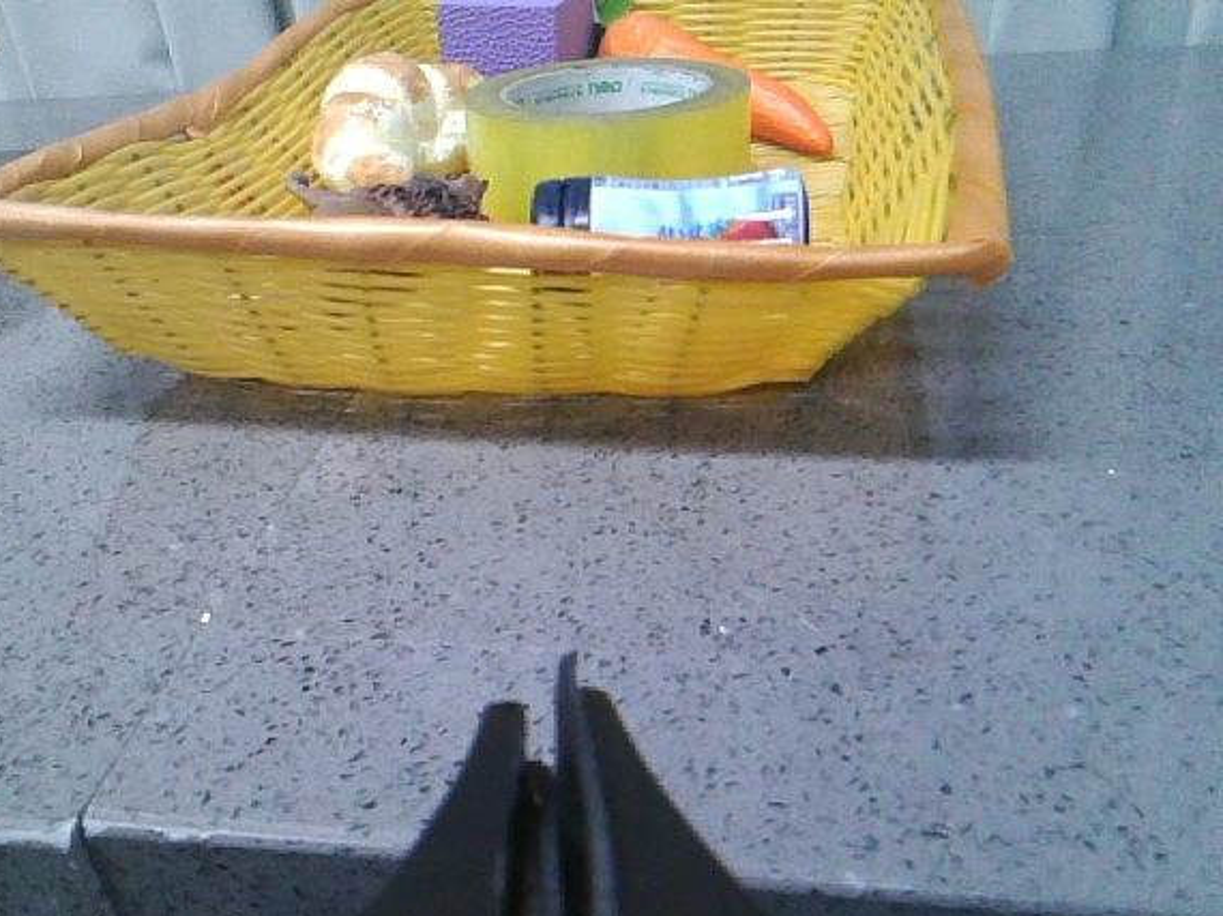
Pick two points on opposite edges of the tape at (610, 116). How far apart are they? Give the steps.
Real size: about 10.3 cm
Edges: (471, 158), (747, 94)
Apparent size = sqrt((747 - 471)^2 + (158 - 94)^2) = 283 px
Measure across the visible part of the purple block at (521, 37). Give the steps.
Real size: about 7.7 cm
Edges: (440, 37), (593, 37)
Apparent size = 593 - 440 = 153 px
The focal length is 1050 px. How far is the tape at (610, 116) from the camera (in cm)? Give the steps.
Distance = focal length * real size / apparent size = 1050 * 10.3 / 283 = 38.2 cm
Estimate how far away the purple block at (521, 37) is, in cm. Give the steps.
Distance = focal length * real size / apparent size = 1050 * 7.7 / 153 = 52.8 cm
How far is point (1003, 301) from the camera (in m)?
0.357
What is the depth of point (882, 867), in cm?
17.5
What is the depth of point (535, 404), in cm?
31.8
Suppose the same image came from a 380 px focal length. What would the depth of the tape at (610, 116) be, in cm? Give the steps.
Distance = focal length * real size / apparent size = 380 * 10.3 / 283 = 13.8 cm
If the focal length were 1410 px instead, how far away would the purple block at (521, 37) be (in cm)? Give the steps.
Distance = focal length * real size / apparent size = 1410 * 7.7 / 153 = 71.0 cm
